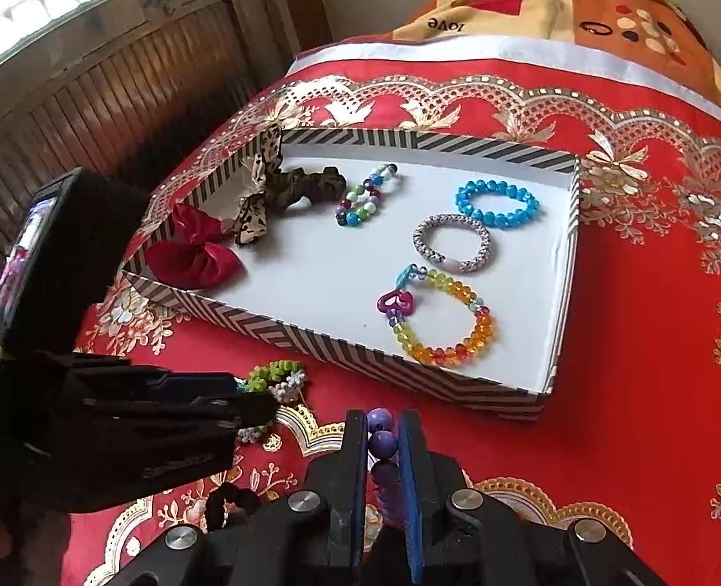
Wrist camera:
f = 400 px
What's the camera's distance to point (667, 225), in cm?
About 26.2 centimeters
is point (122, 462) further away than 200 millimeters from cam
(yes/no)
No
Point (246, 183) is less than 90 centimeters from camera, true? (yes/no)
Yes
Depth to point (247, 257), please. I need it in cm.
About 32.2 centimeters
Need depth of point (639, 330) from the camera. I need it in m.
About 0.210 meters
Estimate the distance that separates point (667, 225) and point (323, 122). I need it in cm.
About 40.7 centimeters
